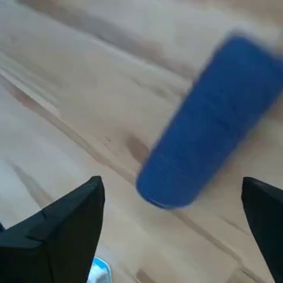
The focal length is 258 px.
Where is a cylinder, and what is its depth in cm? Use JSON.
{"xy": [213, 118], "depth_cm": 12.6}
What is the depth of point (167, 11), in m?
0.172
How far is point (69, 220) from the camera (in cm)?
7.1
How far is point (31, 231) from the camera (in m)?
0.062
